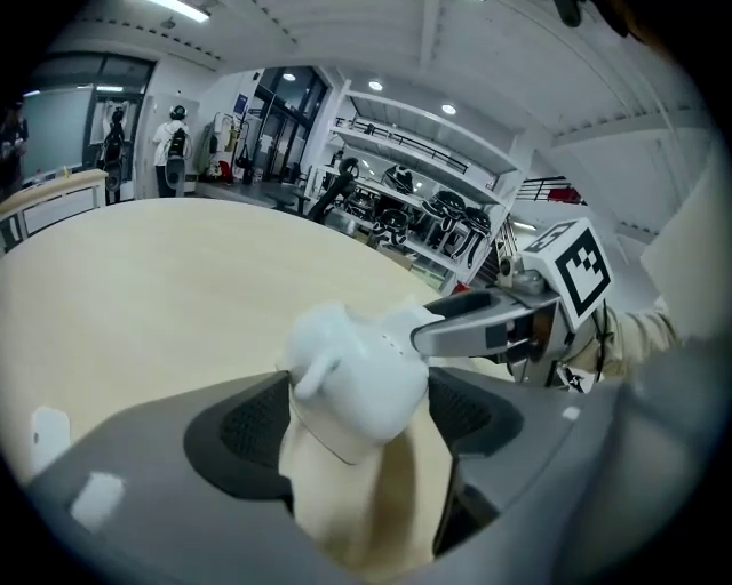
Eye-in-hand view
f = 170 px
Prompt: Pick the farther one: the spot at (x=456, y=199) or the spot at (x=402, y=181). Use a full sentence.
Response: Measured from the camera, the farther of the spot at (x=456, y=199) and the spot at (x=402, y=181) is the spot at (x=402, y=181).

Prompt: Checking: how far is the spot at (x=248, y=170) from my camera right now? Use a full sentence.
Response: From where the picture was taken, the spot at (x=248, y=170) is about 3.39 metres away.

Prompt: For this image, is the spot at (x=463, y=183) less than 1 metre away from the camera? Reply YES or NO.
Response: NO

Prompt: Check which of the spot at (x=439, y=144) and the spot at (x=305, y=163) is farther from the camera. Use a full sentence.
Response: Of the spot at (x=439, y=144) and the spot at (x=305, y=163), the one sitting further away is the spot at (x=305, y=163).

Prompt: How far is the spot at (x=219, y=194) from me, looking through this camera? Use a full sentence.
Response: The spot at (x=219, y=194) appears at a camera distance of 2.36 metres.

